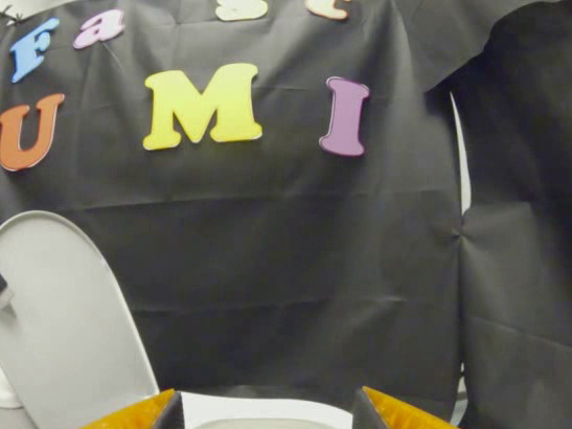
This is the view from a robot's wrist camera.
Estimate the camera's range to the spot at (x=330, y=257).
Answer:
~98 centimeters.
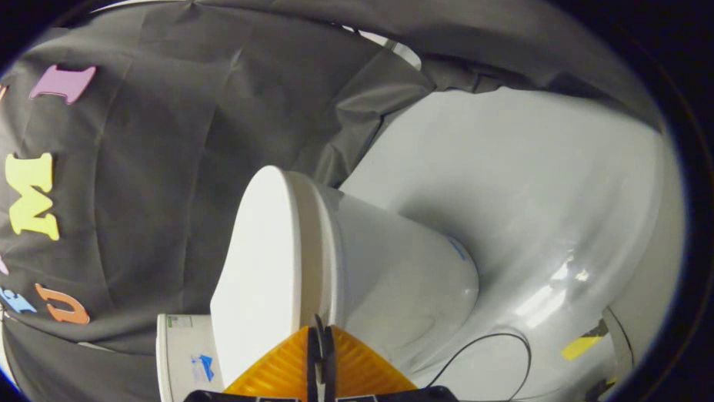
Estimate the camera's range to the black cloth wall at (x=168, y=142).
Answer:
~56 centimeters.
